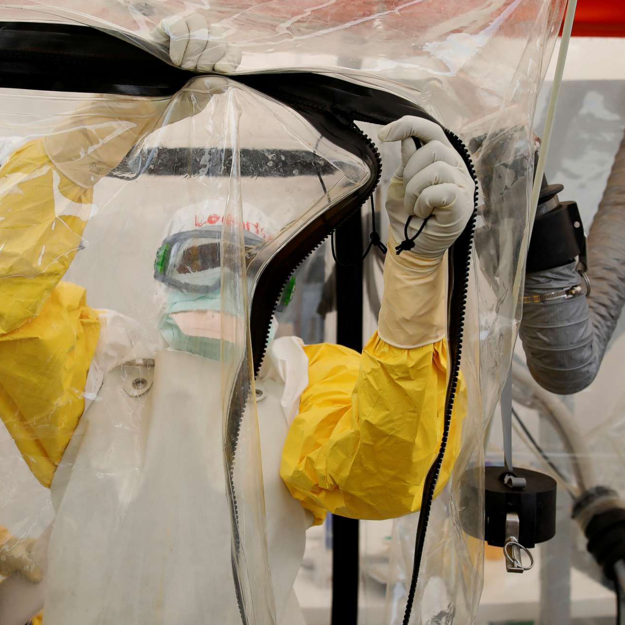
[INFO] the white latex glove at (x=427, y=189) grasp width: 10 centimeters
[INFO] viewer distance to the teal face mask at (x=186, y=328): 104 centimeters
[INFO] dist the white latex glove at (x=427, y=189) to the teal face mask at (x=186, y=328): 32 centimeters
